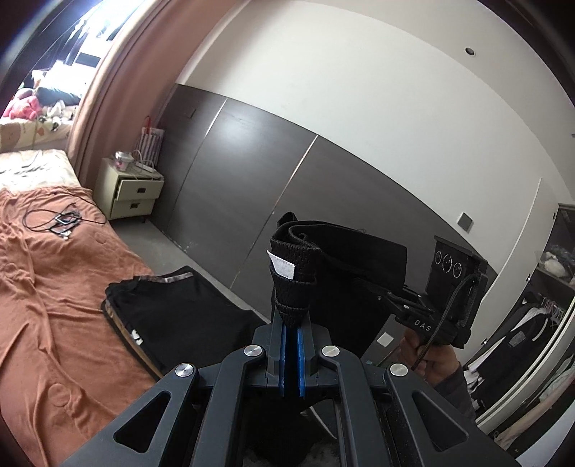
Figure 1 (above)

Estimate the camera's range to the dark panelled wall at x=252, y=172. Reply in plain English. That's 1.3 m.
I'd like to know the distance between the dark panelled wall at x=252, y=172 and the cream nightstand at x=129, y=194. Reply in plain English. It's about 0.9 m.
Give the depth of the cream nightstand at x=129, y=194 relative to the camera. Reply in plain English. Maybe 1.2 m.
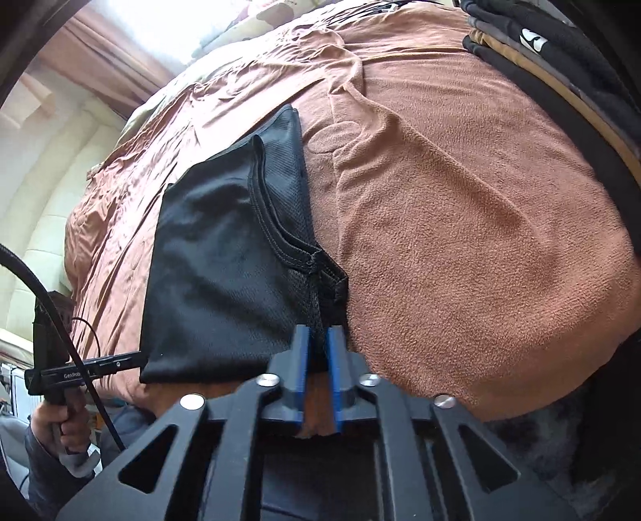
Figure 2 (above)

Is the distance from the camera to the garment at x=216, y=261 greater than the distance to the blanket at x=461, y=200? yes
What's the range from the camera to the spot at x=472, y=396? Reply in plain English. It's 0.1 m away.
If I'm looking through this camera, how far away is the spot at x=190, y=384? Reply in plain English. 0.2 m or so.
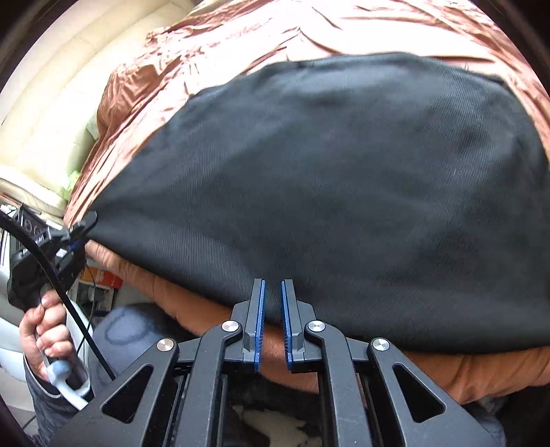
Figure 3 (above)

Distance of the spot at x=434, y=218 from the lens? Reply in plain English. It's about 0.1 m away.
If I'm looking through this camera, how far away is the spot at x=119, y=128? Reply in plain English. Somewhere near 0.5 m.
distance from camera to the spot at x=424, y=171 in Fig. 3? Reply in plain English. Estimated at 0.1 m.
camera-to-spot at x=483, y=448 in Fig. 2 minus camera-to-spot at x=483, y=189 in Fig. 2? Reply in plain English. Roughly -0.1 m.
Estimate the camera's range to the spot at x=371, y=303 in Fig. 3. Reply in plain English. About 0.1 m.
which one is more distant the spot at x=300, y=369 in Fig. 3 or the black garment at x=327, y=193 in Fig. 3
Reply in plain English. It's the black garment at x=327, y=193 in Fig. 3.
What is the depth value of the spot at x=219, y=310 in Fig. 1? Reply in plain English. That's 0.5 m.
